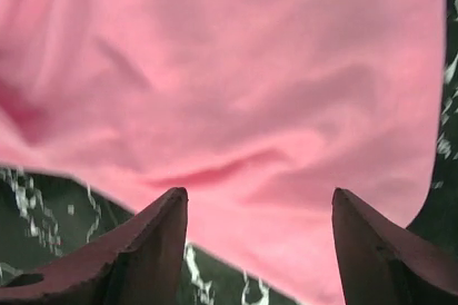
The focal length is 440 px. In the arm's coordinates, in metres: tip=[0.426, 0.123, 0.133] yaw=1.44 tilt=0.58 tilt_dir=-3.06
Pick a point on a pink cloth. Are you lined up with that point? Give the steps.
Pink cloth: at (226, 35)
Where the gripper would land: (287, 116)
Error right in the picture ≈ -0.035 m
Error up in the picture ≈ 0.048 m
Picture right, in the arm's axes = (cos(yaw), sin(yaw)) = (cos(1.44), sin(1.44)) = (0.130, 0.991)
Picture up, in the arm's axes = (-sin(yaw), cos(yaw)) = (-0.991, 0.130)
Move = error right × picture right + error up × picture up = -0.035 × (0.130, 0.991) + 0.048 × (-0.991, 0.130) = (-0.052, -0.028) m
Goal = tip + move = (0.426, 0.123) + (-0.052, -0.028) = (0.374, 0.095) m
Length of the move = √((-0.052)² + (-0.028)²) = 0.059 m
Lined up (within 0.02 m)? 0.059 ≥ 0.02, so no
